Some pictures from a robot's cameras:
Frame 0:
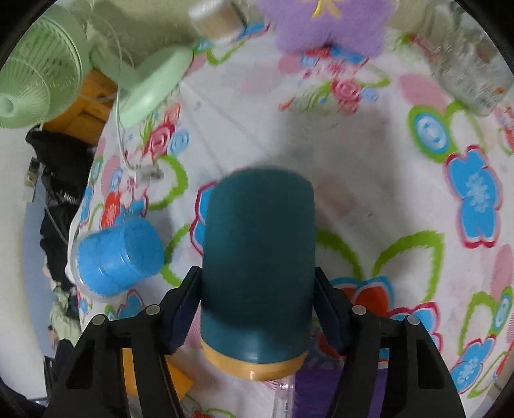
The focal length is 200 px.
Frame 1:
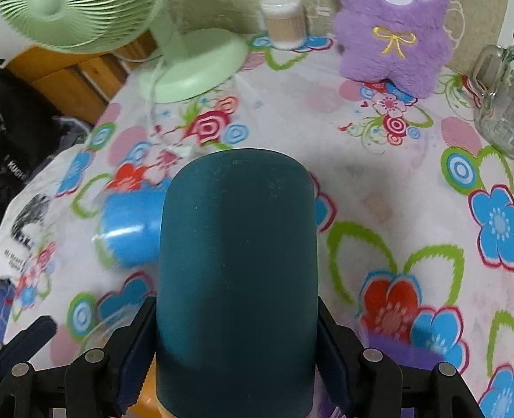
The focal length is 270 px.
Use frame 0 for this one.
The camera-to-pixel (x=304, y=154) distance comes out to fourteen centimetres.
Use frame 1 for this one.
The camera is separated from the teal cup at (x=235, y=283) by seven centimetres.
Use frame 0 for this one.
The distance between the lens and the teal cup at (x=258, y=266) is eight centimetres.
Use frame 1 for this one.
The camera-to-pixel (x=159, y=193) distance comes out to twenty centimetres.
